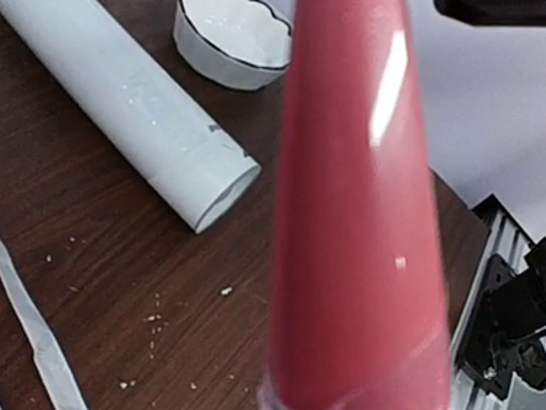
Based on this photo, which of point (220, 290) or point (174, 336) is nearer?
point (174, 336)

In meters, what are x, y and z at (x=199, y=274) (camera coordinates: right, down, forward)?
(-0.052, 0.048, 0.337)

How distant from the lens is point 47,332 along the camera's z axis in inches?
10.13

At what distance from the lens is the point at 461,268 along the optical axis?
506 millimetres

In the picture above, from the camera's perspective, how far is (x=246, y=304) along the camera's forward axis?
342 millimetres

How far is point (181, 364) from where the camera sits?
11.42 inches

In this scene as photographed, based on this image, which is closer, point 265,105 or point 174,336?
point 174,336

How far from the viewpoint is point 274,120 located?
48.7cm

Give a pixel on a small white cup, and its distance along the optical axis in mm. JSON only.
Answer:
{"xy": [232, 35], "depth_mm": 508}

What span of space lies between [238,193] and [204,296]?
8.6cm

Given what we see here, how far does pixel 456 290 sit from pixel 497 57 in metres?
0.31

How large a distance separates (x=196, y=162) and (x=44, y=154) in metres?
0.12

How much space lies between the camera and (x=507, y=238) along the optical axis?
608 millimetres

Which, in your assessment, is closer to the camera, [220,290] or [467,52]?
[220,290]

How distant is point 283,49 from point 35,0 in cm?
26.6

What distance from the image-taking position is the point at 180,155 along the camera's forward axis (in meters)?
0.32

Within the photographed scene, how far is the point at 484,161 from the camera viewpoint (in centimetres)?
63.0

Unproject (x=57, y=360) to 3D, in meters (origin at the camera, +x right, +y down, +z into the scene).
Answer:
(-0.125, 0.084, 0.251)
